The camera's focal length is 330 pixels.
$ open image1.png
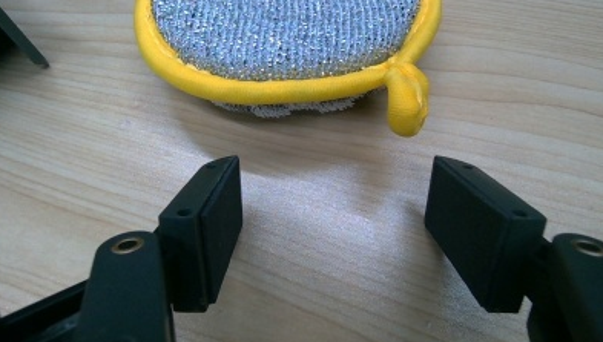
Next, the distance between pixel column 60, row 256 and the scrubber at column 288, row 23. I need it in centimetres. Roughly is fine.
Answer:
10 centimeters
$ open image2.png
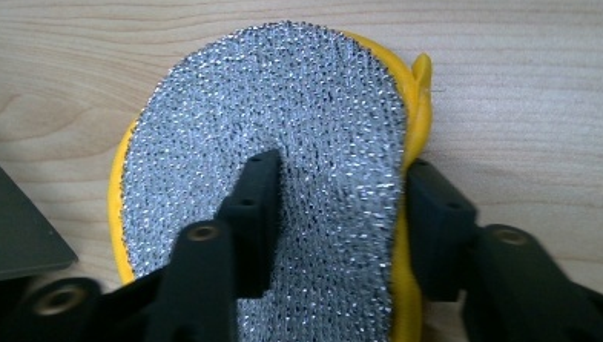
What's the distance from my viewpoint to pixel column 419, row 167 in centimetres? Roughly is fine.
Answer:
8 centimeters
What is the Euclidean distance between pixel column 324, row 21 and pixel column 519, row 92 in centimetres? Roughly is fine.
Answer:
7 centimeters
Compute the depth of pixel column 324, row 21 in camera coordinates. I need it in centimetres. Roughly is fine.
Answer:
13 centimeters
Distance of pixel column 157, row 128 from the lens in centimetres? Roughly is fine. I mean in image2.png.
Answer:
11 centimeters
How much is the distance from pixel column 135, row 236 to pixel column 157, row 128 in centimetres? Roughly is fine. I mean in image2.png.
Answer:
4 centimeters
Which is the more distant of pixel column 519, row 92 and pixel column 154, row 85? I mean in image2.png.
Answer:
pixel column 154, row 85
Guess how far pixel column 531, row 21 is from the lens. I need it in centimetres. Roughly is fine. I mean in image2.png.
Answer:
11 centimeters
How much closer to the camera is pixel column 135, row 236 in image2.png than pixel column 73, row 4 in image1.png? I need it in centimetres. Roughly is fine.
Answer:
5 centimeters
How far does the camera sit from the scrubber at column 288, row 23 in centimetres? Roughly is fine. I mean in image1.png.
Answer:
11 centimeters
